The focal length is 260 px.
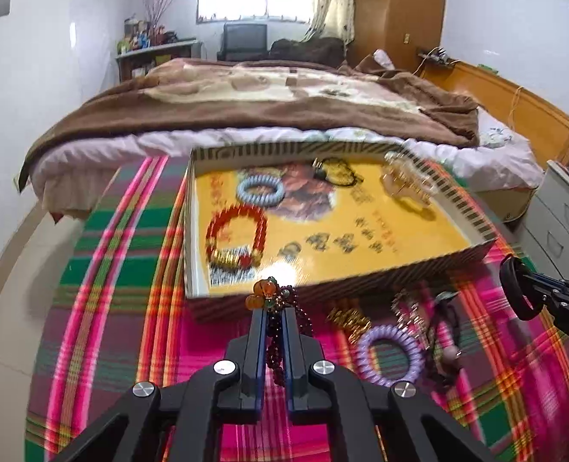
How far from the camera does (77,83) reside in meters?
1.169

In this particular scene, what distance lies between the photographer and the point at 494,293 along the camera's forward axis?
21.6 centimetres

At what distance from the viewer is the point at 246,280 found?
0.210 meters

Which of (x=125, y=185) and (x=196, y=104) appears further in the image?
(x=196, y=104)

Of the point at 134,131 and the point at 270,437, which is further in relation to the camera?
the point at 134,131

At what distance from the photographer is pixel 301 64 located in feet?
5.371

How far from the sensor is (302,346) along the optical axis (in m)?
0.084

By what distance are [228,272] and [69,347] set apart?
155mm

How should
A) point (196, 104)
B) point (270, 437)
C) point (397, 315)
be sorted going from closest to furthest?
point (270, 437) → point (397, 315) → point (196, 104)

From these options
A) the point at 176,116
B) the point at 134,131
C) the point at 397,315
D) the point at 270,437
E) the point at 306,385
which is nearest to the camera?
the point at 306,385

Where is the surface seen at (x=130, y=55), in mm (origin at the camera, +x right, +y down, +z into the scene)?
(-1372, -1629, 1693)

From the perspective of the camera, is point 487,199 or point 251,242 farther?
point 487,199

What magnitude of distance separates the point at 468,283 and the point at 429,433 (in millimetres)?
241

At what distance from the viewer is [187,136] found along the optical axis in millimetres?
539

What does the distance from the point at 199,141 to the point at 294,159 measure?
282 mm

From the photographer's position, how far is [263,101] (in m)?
0.769

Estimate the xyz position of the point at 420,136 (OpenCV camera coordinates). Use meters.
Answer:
(0.439, -0.308, 0.730)

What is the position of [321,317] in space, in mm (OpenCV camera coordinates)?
(28, 65, 192)

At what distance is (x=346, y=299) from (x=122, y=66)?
8.747ft

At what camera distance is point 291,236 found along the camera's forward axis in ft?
0.822

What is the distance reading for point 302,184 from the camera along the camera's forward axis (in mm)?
322

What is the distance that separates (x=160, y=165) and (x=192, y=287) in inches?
9.61

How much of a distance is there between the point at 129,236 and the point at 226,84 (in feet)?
2.688
